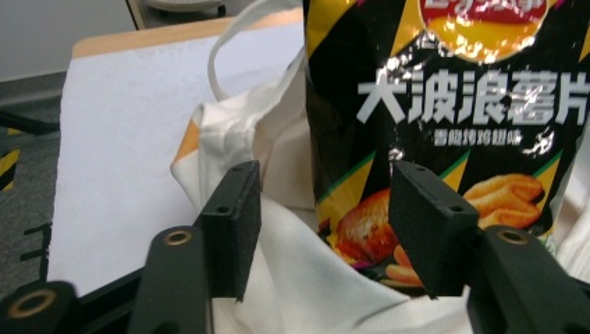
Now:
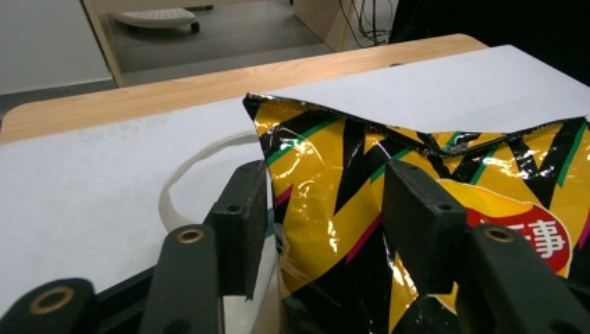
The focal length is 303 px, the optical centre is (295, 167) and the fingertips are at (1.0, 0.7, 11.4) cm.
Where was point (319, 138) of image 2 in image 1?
out of view
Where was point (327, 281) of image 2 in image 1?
[340, 29]
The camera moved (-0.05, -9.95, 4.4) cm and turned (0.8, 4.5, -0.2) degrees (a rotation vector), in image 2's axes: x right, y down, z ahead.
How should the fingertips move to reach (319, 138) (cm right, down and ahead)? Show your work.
In image 1: out of view, so can't triangulate
Estimated depth ≈ 12.2 cm
Right of the camera = (x − centre x) × depth ÷ focal length = (319 − 295) × 12.2 ÷ 303 = 1.0 cm
Down from the camera = (y − centre y) × depth ÷ focal length = (138 − 167) × 12.2 ÷ 303 = -1.2 cm
Offset = (right, down, depth) − fingertips = (1.0, -1.2, 12.2) − (1.0, 0.7, 11.4) = (0.0, -1.9, 0.8) cm
Between the fingers? maybe
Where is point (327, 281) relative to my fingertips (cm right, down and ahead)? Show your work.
In image 1: (340, 29)
Lens distortion: small
With the camera's turn undone = (340, 29) rotated by (-0.8, -4.5, 0.2) degrees = (316, 35)
Shift in y = 35 − 281 = -246 px
Pixels from centre = 35 − 167 = -132 px
Depth = (focal length × move down − pixels from centre × move ahead) ÷ shift = (303 × (-9.95) − (-132) × 4.4) ÷ (-246) = (-3014.85 − (-580.8)) ÷ (-246) = -2434.05 ÷ (-246) = 9.9 cm
Right of the camera = (x − centre x) × depth ÷ focal length = (327 − 295) × 9.9 ÷ 303 = 1.0 cm
Down from the camera = (y − centre y) × depth ÷ focal length = (281 − 167) × 9.9 ÷ 303 = 3.7 cm
Offset = (right, down, depth) − fingertips = (1.0, 3.7, 9.9) − (1.0, 0.7, 11.4) = (0.0, 3.0, -1.5) cm
Between the fingers? no
